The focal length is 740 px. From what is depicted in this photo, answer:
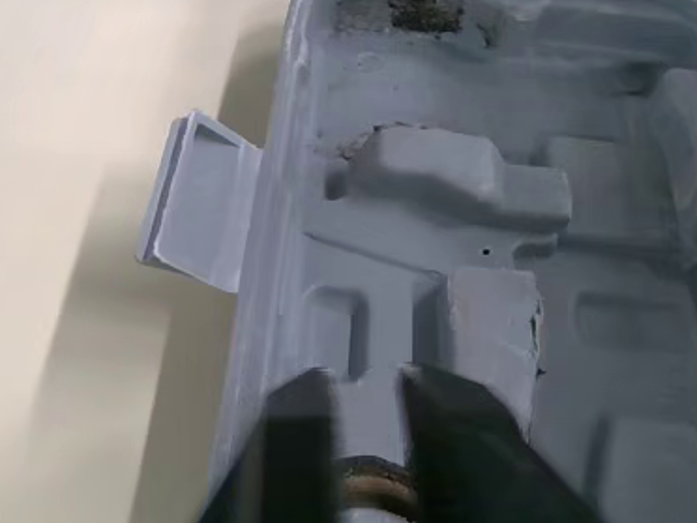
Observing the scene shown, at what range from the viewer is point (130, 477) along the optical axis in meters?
0.135

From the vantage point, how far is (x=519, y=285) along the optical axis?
16.1cm

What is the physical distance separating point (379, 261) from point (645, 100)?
0.306ft

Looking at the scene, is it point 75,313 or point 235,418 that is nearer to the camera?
point 235,418

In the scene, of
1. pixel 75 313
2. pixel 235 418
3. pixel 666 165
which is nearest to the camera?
pixel 235 418

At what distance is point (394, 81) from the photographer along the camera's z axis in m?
0.206

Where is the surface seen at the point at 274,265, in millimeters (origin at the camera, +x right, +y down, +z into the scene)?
(-16, 1, 156)

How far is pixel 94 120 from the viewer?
0.637 ft

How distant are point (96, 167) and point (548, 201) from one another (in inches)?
4.32

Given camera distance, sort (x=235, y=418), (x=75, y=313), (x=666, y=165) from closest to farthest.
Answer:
1. (x=235, y=418)
2. (x=75, y=313)
3. (x=666, y=165)

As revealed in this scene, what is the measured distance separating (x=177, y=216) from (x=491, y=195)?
72 millimetres

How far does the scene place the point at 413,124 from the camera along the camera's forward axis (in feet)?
0.646

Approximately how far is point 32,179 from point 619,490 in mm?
150

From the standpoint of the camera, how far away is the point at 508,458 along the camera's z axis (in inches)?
2.91

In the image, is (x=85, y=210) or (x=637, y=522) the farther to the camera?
(x=85, y=210)

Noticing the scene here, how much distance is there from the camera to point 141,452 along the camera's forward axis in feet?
0.453

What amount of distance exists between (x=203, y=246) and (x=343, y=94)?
0.071 meters

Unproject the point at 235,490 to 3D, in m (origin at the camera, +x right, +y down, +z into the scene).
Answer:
(-0.011, 0.023, 0.073)

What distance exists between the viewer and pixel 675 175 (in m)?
0.184

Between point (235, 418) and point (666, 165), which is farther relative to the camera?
point (666, 165)

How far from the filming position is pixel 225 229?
0.514ft

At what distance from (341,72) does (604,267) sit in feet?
0.285

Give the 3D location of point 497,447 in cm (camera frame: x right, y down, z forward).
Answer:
(1.5, 1.9, 7.6)
